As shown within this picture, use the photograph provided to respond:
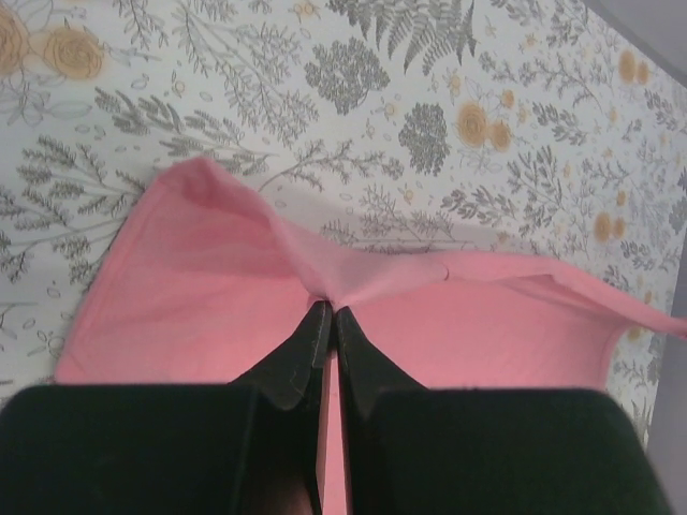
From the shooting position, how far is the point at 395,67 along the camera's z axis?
34.1cm

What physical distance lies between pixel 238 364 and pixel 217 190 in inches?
4.74

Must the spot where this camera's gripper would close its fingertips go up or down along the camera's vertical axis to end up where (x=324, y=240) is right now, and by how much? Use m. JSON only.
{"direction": "up", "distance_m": 0.034}

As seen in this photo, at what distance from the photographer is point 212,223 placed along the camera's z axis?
27.3cm

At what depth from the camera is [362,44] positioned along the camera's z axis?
32.4 centimetres

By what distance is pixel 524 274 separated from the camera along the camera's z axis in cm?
43.7

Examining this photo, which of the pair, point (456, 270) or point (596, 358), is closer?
point (456, 270)

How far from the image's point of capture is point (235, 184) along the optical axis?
0.273 m

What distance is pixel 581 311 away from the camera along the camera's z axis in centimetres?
50.9

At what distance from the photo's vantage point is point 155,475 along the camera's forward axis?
0.097 ft

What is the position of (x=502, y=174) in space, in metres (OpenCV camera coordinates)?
(0.168, -0.087, 0.420)

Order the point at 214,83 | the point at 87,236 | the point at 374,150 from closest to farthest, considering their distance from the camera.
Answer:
the point at 87,236 → the point at 214,83 → the point at 374,150

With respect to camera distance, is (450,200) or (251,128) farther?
(450,200)

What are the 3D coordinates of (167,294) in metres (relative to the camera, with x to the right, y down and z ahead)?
(-0.106, 0.021, 0.266)

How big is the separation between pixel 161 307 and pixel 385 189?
0.637ft

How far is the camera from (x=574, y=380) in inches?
20.70

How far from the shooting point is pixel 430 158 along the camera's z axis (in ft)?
1.214

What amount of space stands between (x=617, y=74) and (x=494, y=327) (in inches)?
14.07

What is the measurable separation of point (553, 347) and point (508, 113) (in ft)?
0.901

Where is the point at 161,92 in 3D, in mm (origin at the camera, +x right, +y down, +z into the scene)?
(-106, -103, 255)

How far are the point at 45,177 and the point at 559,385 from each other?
1.817ft

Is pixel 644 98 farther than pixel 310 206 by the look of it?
Yes

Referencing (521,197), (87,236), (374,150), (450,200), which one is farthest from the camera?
(521,197)

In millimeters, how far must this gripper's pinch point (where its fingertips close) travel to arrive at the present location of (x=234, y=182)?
155

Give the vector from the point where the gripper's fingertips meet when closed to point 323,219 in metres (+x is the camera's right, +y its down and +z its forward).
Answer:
(-0.007, -0.050, 0.172)

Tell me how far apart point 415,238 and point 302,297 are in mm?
121

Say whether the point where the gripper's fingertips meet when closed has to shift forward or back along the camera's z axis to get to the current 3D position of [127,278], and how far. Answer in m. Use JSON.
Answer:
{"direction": "forward", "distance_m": 0.104}
